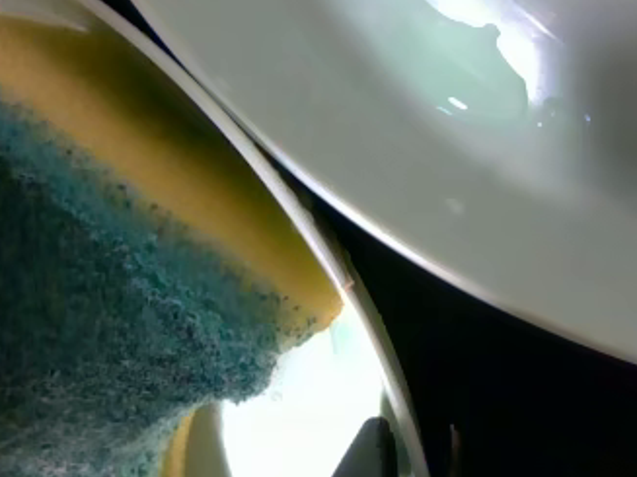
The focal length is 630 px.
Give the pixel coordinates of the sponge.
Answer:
(18,296)

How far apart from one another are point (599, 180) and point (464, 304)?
0.027 m

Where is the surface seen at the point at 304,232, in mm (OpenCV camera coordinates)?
(-2, -1, 93)

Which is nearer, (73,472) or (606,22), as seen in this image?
(606,22)

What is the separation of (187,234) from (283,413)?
0.125ft

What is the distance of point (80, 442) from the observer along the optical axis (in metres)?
0.118

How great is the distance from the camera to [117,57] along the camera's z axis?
0.342 feet

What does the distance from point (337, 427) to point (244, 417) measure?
0.061ft

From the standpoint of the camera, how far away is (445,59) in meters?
0.079

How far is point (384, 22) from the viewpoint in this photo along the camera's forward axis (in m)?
0.079

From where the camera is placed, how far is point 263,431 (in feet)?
0.383

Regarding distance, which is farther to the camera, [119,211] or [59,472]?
[59,472]

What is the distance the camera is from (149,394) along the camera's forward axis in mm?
110

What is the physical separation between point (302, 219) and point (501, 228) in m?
0.030

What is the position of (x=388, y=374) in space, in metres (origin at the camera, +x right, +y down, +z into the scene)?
(0.011, 0.020, 0.094)

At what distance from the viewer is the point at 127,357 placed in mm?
107

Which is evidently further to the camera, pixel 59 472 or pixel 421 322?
pixel 59 472

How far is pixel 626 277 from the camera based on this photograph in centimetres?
7.2
